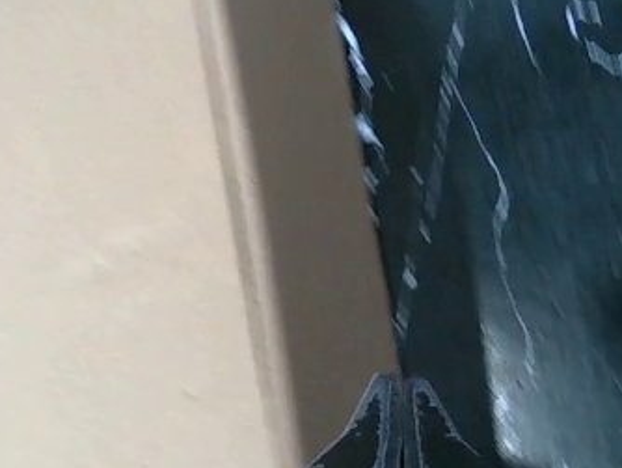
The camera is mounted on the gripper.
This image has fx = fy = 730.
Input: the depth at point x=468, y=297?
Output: 0.210 meters
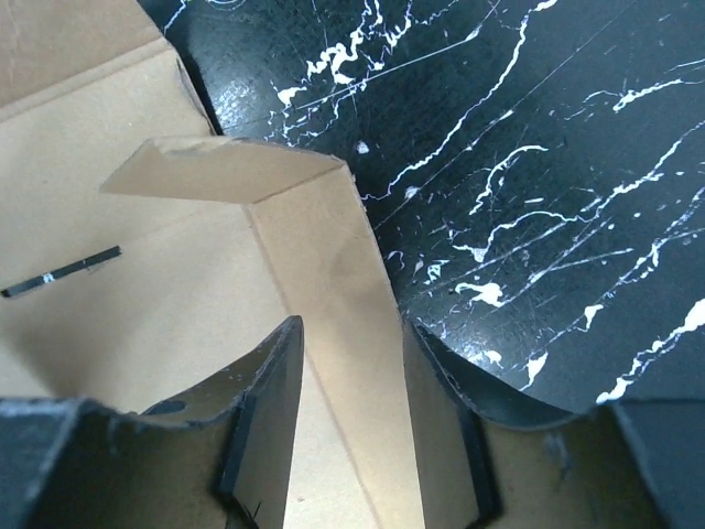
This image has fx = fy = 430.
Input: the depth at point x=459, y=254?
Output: 0.185 meters
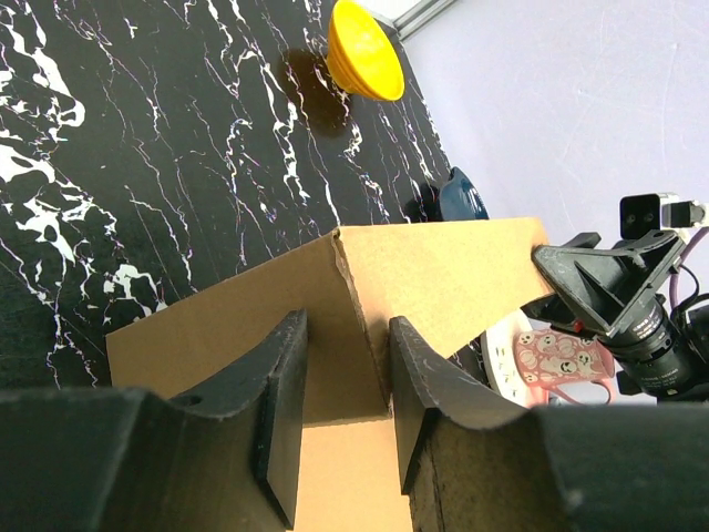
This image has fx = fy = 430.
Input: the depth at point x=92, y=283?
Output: 0.248 meters
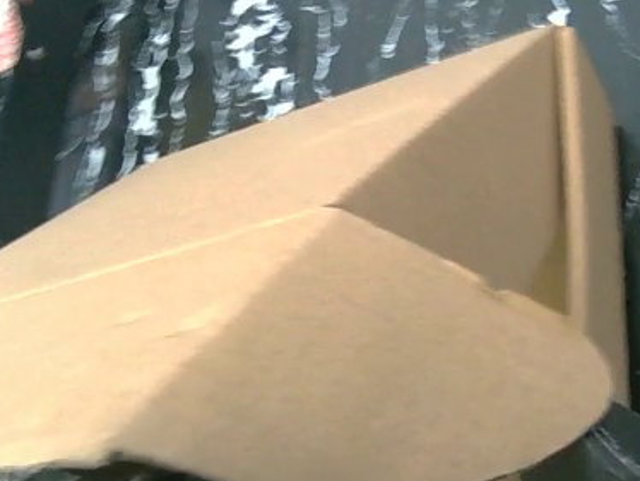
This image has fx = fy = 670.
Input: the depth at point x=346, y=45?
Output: 0.421 meters
